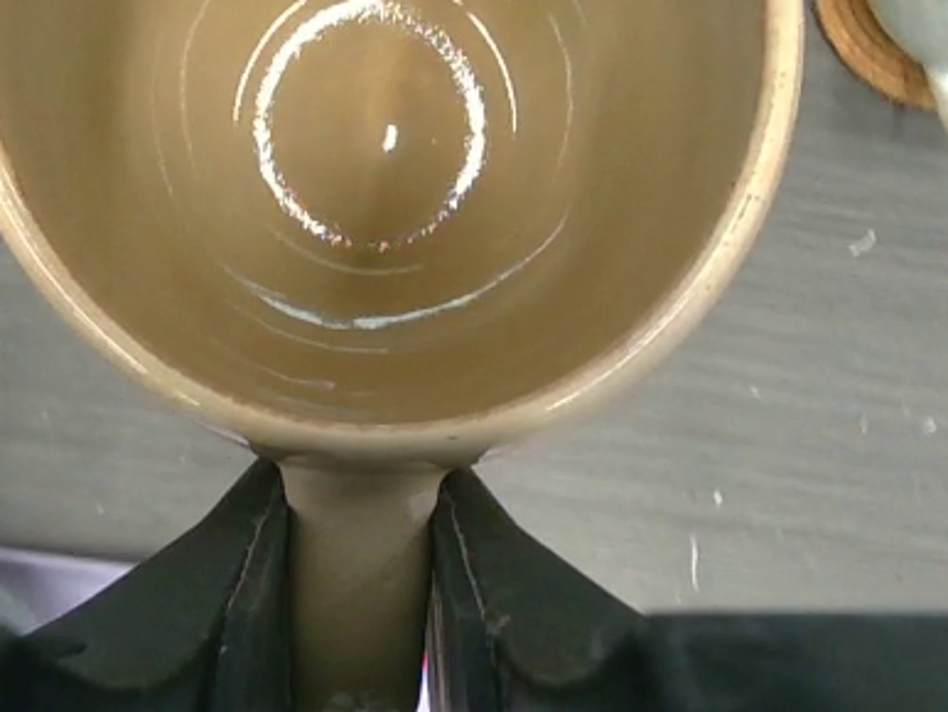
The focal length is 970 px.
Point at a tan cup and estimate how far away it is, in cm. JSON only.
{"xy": [374, 74], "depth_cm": 16.3}
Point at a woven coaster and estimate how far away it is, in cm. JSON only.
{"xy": [855, 33], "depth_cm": 36.2}
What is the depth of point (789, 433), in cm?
35.4
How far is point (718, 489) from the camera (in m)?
0.350
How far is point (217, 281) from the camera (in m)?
0.148
